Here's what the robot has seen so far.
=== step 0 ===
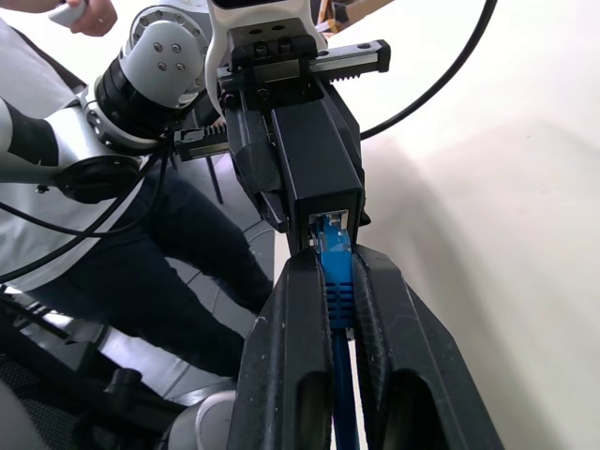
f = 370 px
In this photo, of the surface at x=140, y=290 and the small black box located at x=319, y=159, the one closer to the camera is the small black box located at x=319, y=159.
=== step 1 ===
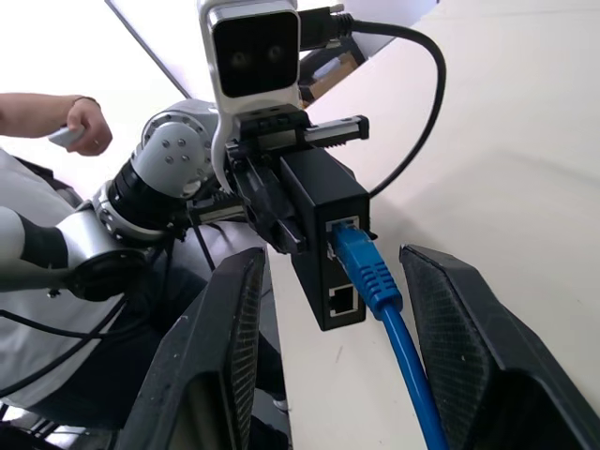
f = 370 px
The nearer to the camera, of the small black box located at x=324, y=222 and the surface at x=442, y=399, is the surface at x=442, y=399.
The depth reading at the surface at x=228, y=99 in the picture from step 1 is 170mm.
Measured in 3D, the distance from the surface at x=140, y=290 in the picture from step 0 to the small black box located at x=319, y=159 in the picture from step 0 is 623mm.
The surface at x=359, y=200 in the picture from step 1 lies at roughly 124mm from the camera.
